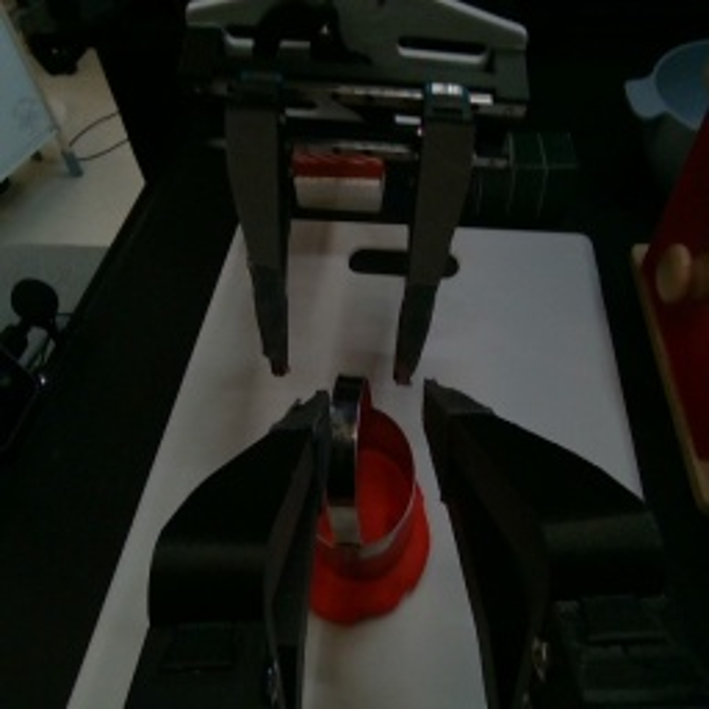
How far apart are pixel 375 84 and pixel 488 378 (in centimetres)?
13.9

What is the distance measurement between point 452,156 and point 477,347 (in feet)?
0.38

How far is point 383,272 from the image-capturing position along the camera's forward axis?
29.2cm

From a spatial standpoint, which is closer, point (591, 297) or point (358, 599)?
point (358, 599)

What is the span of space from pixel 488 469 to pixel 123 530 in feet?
0.65

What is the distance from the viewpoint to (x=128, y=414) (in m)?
0.25

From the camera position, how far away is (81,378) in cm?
27.0

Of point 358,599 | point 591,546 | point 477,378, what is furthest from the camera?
point 477,378

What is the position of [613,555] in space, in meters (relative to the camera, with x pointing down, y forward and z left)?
(0.025, 0.070, -0.043)

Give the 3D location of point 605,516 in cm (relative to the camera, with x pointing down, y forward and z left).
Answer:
(2.0, 7.2, -4.3)

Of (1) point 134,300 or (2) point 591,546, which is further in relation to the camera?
(1) point 134,300

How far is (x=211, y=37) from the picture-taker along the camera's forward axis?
15.5 centimetres

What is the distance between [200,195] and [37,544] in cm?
22.3

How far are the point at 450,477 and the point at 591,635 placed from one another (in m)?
0.06

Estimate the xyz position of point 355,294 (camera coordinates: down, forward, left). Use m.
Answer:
(-0.030, 0.285, -0.003)

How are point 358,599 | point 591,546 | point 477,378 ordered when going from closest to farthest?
point 591,546 < point 358,599 < point 477,378

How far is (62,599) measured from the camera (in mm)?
203

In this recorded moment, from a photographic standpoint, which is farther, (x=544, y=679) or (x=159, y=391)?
(x=159, y=391)

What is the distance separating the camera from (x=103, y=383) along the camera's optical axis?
266mm

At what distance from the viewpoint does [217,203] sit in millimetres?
350

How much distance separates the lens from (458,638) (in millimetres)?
180

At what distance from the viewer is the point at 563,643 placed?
0.07 meters

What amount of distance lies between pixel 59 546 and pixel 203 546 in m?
0.20
